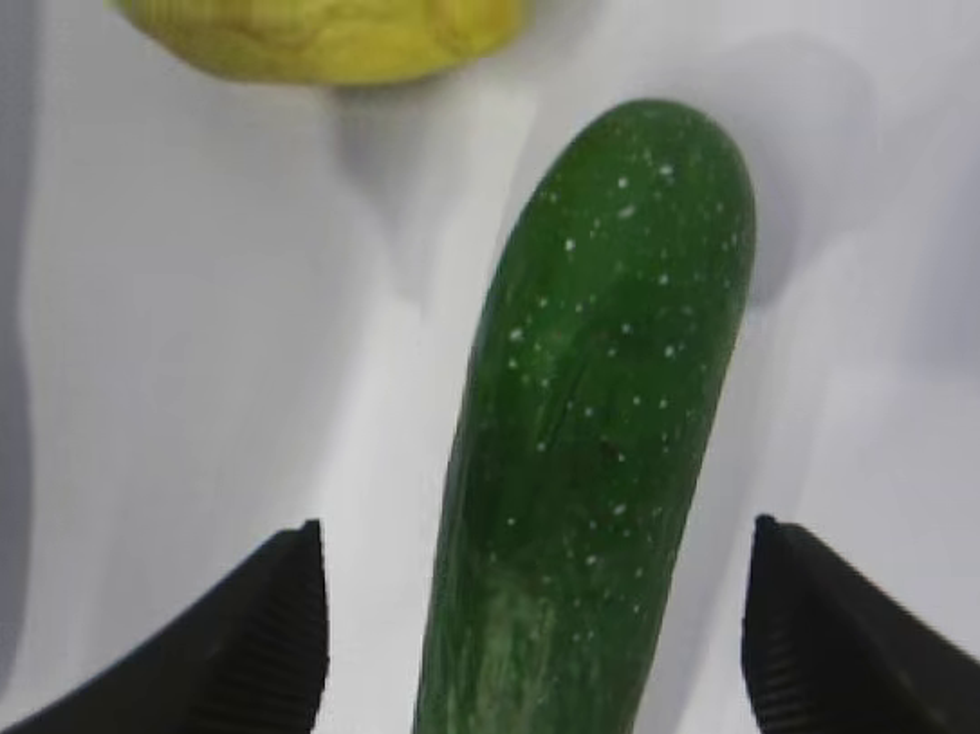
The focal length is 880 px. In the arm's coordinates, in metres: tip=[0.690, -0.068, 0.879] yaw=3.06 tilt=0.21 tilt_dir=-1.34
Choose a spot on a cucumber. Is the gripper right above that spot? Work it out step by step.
Cucumber: pixel (591, 489)
Where the gripper would land: (538, 521)
Offset right in the picture ≈ 0.009 m
Offset up in the picture ≈ 0.005 m
Picture right, in the arm's axes = (cos(yaw), sin(yaw)) = (cos(3.06), sin(3.06)) = (-0.997, 0.082)
Picture up, in the arm's axes = (-sin(yaw), cos(yaw)) = (-0.082, -0.997)
Move = offset right * picture right + offset up * picture up = 0.009 * (-0.997, 0.082) + 0.005 * (-0.082, -0.997) = (-0.009, -0.004) m
Goal = tip + move = (0.690, -0.068) + (-0.009, -0.004) = (0.681, -0.072) m
Distance to move = sqrt((-0.009)^2 + (-0.004)^2) = 0.010 m
Lined up (within 0.02 m)? 0.010 < 0.02, so yes
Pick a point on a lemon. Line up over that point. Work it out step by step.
Lemon: pixel (322, 36)
Where the gripper would land: (538, 521)
Offset right in the picture ≈ -0.033 m
Offset up in the picture ≈ 0.074 m
Picture right, in the arm's axes = (cos(yaw), sin(yaw)) = (cos(3.06), sin(3.06)) = (-0.997, 0.082)
Picture up, in the arm's axes = (-sin(yaw), cos(yaw)) = (-0.082, -0.997)
Move = offset right * picture right + offset up * picture up = -0.033 * (-0.997, 0.082) + 0.074 * (-0.082, -0.997) = (0.027, -0.076) m
Goal = tip + move = (0.690, -0.068) + (0.027, -0.076) = (0.717, -0.144) m
Distance to move = sqrt(0.027^2 + (-0.076)^2) = 0.081 m
Lined up before the move (within 0.02 m)? 0.081 >= 0.02, so no
